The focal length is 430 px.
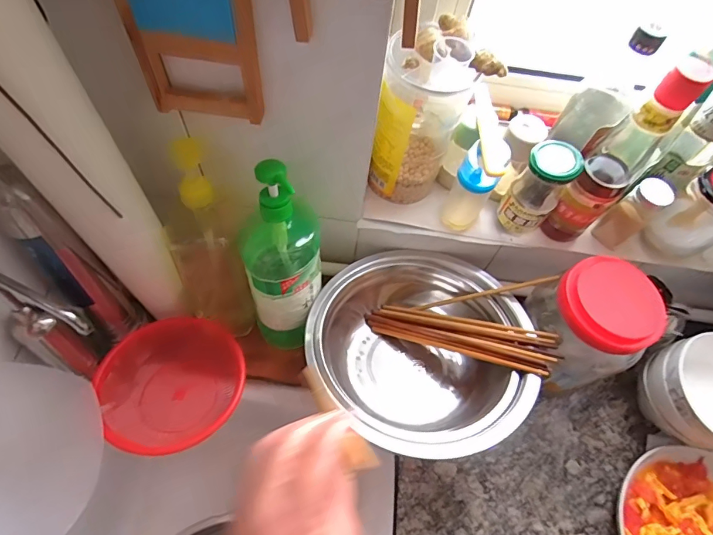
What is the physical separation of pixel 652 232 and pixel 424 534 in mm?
493

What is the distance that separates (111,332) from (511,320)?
0.523 m

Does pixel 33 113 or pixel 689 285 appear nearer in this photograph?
pixel 33 113

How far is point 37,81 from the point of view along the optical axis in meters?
0.290

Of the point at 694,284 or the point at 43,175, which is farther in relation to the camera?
the point at 694,284

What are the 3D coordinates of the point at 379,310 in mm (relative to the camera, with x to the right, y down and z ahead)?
(34, 63, 635)

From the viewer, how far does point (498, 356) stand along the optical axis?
54.0 cm

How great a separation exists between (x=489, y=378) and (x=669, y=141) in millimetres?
365

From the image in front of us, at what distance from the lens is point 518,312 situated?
1.862ft

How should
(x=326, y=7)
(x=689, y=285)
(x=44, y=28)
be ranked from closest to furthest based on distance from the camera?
(x=44, y=28), (x=326, y=7), (x=689, y=285)

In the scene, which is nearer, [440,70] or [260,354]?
[440,70]

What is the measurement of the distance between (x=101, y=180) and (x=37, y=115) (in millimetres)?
83

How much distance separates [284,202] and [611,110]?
385 millimetres

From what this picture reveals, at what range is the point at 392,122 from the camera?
480mm

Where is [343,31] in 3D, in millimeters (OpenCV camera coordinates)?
(-10, -192, 351)

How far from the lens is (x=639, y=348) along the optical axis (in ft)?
1.568

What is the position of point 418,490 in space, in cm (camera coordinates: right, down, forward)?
(8.1, 29.2, 56.7)

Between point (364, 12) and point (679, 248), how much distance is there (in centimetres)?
50.8

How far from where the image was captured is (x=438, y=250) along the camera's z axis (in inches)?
25.32

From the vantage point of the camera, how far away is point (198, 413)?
54.9 cm

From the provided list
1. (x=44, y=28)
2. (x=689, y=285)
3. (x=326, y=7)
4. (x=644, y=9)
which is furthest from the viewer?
(x=644, y=9)

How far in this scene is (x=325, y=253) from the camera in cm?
67.1

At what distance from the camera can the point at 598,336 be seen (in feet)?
1.602
